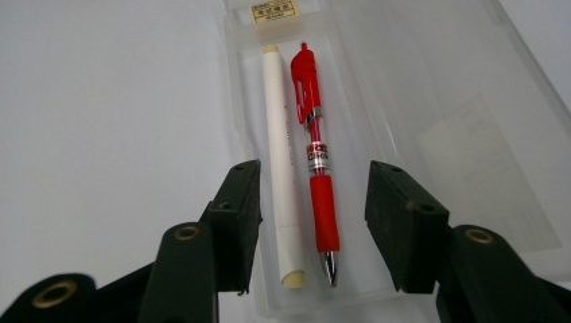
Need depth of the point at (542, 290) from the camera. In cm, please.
5.2cm

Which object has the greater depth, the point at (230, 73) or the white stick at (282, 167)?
the point at (230, 73)

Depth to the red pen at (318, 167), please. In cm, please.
15.6cm

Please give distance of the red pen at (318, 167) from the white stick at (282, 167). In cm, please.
2.0cm

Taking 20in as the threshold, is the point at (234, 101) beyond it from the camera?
no

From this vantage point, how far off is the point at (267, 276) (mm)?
148mm

